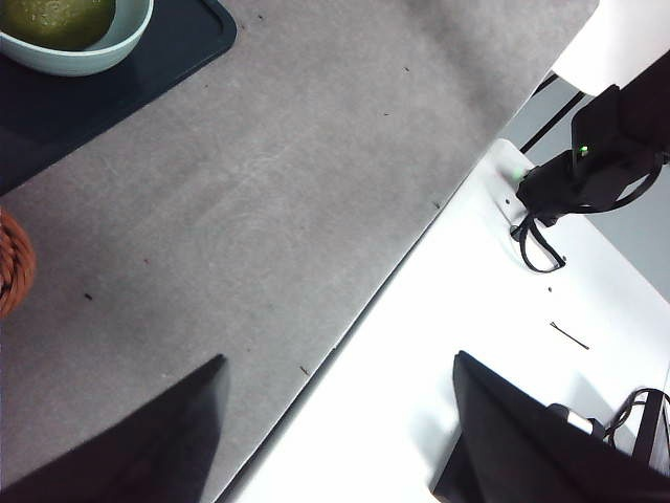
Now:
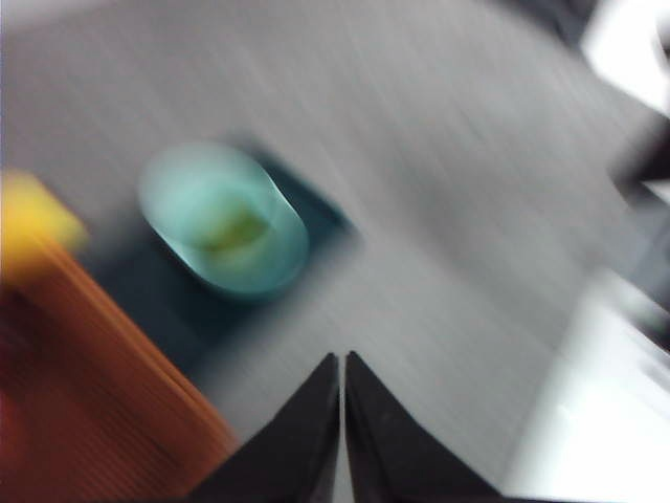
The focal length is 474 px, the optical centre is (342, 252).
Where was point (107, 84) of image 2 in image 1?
out of view
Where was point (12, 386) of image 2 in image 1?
out of view
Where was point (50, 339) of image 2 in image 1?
out of view
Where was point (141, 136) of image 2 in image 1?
out of view
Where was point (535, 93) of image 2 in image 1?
out of view
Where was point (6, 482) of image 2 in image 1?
out of view
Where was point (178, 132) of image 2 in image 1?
out of view
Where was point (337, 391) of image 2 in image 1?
on the gripper
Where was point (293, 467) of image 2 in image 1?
on the gripper
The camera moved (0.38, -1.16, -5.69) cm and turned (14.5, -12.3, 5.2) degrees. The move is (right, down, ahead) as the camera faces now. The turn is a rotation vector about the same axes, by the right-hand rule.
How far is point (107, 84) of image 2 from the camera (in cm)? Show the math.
Same point in image 1: out of view, so can't triangulate
Depth by eye: about 55.5 cm
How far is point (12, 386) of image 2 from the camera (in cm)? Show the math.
Same point in image 1: out of view, so can't triangulate
Depth by eye: about 35.8 cm
